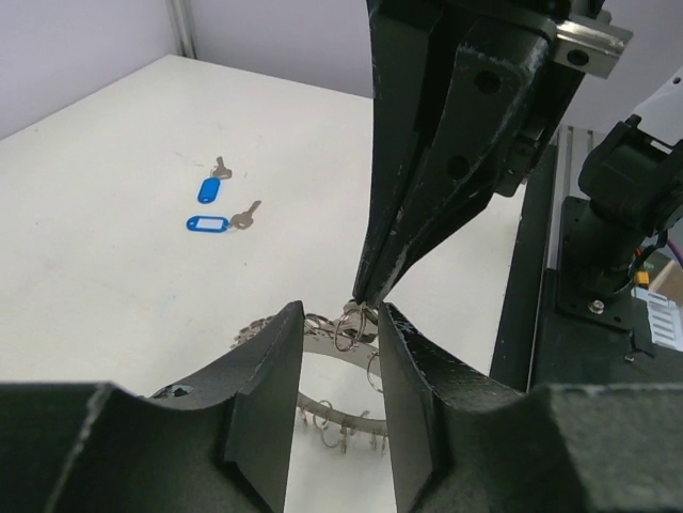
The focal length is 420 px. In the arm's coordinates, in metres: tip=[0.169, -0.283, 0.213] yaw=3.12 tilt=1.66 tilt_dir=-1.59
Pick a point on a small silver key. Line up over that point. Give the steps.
Small silver key: pixel (242, 219)
Spot straight below the gripper: (334, 489)
Gap right in the picture: about -0.112 m
Gap up in the picture: about 0.283 m
Picture right, in the arm's axes = (cos(yaw), sin(yaw)) = (cos(3.12), sin(3.12)) = (-1.000, 0.022)
Picture up, in the arm's axes = (-sin(yaw), cos(yaw)) = (-0.022, -1.000)
Move = gap right * picture right + gap up * picture up = -0.112 * (-1.000, 0.022) + 0.283 * (-0.022, -1.000) = (0.106, -0.285) m
Target = tip + move = (0.169, -0.283) + (0.106, -0.285) = (0.275, -0.568) m
Length of the move = sqrt(0.106^2 + (-0.285)^2) = 0.304 m
Lined up to begin with (within 0.02 m)? 0.304 >= 0.02, so no
